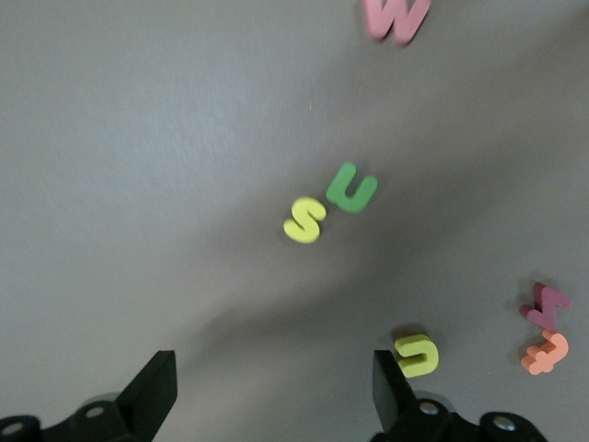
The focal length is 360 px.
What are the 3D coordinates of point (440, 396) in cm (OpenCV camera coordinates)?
(9.3, 11.1, 23.0)

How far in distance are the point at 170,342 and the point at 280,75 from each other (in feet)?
0.548

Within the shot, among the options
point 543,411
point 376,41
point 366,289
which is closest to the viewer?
point 376,41

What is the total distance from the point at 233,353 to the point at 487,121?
203 millimetres

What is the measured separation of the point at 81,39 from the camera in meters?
0.185

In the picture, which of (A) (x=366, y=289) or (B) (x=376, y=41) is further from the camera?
(A) (x=366, y=289)

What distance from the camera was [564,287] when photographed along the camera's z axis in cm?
22.4

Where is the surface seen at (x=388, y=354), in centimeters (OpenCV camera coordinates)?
(3.7, 5.3, 14.5)

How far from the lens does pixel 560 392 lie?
0.235 metres

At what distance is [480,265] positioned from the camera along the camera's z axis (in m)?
0.217

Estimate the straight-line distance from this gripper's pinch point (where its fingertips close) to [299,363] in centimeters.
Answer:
6.2

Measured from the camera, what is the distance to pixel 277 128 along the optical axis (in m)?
0.198

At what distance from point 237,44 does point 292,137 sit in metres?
0.057

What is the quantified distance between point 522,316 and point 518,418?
0.499 feet

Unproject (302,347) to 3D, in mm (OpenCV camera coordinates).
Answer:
(3, 75, 219)

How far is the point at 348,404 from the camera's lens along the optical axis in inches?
8.93

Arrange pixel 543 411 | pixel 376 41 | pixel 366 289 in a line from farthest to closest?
1. pixel 543 411
2. pixel 366 289
3. pixel 376 41

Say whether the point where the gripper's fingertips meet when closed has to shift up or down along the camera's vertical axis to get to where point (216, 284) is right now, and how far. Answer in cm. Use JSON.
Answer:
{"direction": "up", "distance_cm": 2.8}

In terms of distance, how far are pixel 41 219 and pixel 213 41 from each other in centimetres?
13.6

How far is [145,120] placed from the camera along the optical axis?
7.59 inches

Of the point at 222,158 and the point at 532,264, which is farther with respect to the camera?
the point at 532,264

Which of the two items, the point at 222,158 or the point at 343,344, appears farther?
the point at 343,344

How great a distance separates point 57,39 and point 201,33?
0.243ft

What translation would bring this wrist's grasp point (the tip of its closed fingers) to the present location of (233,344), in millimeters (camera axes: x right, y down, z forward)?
(-28, 10, 51)

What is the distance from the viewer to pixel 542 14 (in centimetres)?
19.6

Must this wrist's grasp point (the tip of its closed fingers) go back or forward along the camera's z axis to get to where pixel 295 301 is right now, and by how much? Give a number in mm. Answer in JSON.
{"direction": "forward", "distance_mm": 49}

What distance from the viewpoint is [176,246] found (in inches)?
8.04
